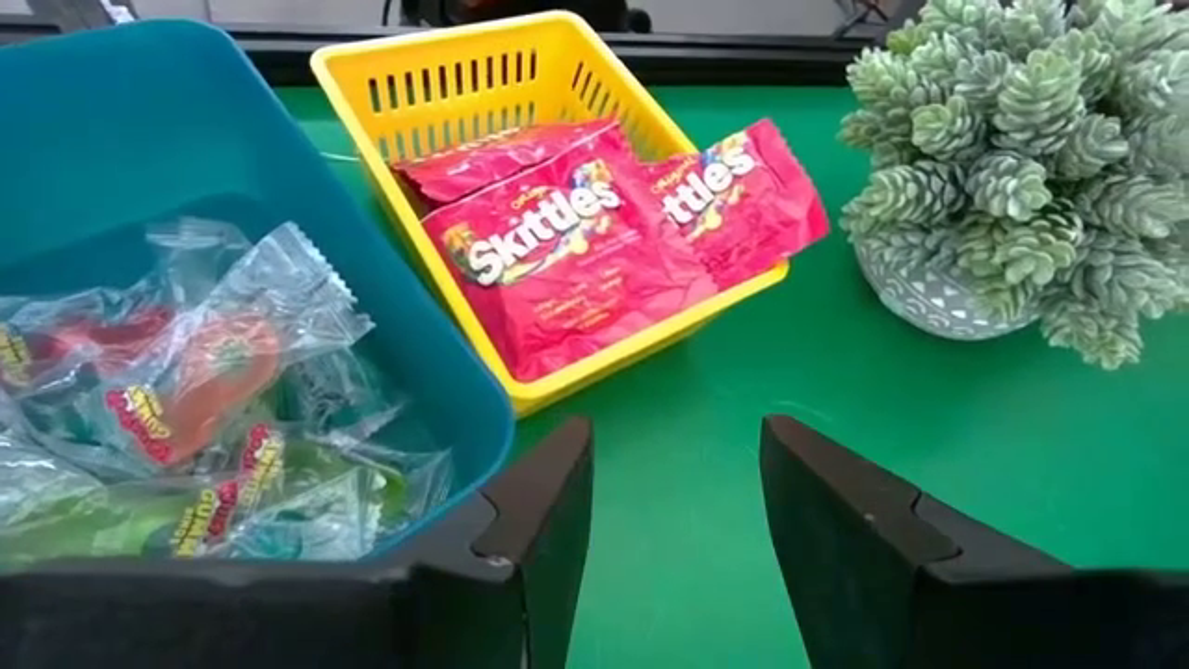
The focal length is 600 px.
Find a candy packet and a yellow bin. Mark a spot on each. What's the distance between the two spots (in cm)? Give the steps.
Candy packet: pixel (476, 164), depth ≈ 21.3 cm
Yellow bin: pixel (431, 90), depth ≈ 24.6 cm
Offset across the image ≈ 4.8 cm
Depth offset = 24.6 − 21.3 = 3.3 cm
Straight-line distance = √(offset across the image² + depth offset²) = √(4.8² + 3.3²) = 5.8 cm
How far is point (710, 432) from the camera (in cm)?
23.9
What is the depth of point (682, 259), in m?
0.213
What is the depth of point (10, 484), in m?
0.149
